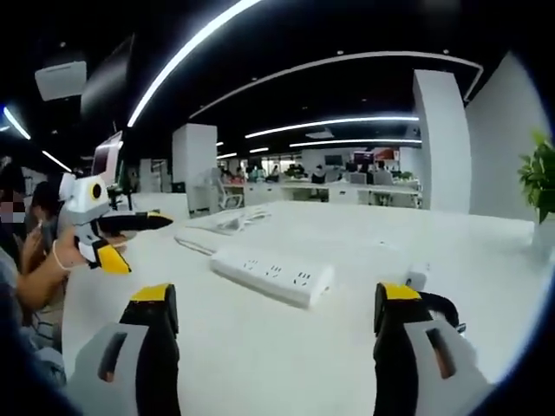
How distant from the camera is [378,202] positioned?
3.287 metres

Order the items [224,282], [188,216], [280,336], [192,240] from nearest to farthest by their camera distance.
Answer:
[280,336] → [224,282] → [192,240] → [188,216]

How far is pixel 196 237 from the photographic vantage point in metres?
0.488

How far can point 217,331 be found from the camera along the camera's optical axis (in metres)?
0.162

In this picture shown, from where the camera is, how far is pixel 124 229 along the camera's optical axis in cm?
23.0

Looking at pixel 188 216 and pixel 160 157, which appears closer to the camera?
pixel 188 216

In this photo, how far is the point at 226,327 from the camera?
170mm

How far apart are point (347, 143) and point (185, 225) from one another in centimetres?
516.5

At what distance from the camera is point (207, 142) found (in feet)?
14.565

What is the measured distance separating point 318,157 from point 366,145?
1.501m

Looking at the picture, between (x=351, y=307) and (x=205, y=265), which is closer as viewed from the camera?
(x=351, y=307)

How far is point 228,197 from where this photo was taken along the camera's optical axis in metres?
3.153

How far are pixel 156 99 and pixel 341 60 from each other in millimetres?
3712

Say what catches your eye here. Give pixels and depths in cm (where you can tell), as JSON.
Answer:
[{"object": "power strip", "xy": [274, 273], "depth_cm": 24.5}, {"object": "person", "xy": [26, 250]}, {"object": "charger", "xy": [417, 278], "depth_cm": 17.8}, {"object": "cord", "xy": [231, 222]}]

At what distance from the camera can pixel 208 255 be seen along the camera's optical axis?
1.204 feet

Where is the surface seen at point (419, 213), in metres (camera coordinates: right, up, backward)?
(0.646, -0.031, -0.639)

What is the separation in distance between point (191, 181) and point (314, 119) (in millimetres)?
3576

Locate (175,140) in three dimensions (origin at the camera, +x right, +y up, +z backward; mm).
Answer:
(-2784, 1824, -4256)
